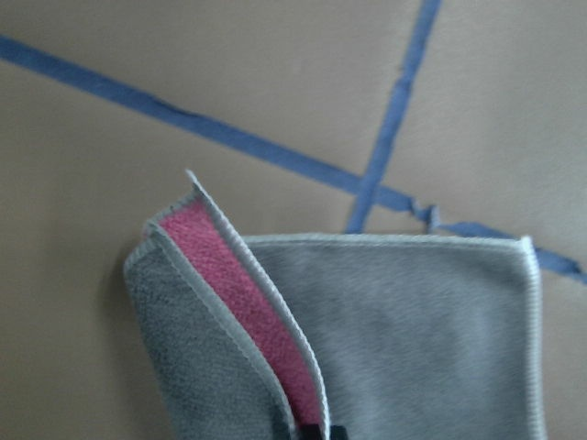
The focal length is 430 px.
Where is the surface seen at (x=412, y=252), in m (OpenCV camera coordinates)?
(0.060, 0.015, 0.216)

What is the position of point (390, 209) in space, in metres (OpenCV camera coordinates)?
(0.049, -0.007, 0.217)

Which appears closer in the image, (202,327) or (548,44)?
(202,327)

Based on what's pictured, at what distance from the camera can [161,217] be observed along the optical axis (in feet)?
0.620

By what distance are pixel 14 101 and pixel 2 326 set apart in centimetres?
9.9

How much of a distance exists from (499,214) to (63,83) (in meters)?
0.224

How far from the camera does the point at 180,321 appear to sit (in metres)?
0.181

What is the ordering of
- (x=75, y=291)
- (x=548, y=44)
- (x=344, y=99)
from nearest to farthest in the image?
(x=75, y=291) < (x=344, y=99) < (x=548, y=44)

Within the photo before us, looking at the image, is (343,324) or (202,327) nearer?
(202,327)

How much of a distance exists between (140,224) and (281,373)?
0.302ft

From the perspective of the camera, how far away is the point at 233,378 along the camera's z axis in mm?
176

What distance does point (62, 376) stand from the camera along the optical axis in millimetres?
186

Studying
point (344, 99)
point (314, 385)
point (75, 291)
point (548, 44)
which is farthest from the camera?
point (548, 44)

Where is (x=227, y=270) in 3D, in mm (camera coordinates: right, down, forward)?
(-28, 21, 181)

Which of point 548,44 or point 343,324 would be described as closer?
point 343,324

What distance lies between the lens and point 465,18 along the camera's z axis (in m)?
0.228

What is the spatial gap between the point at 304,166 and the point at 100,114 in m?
0.098

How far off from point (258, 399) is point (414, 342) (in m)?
0.086

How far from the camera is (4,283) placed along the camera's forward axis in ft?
0.607

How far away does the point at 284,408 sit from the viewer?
167 mm

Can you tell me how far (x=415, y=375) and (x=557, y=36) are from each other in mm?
201

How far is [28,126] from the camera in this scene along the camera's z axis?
0.189 metres

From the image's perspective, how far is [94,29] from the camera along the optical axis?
0.640 ft
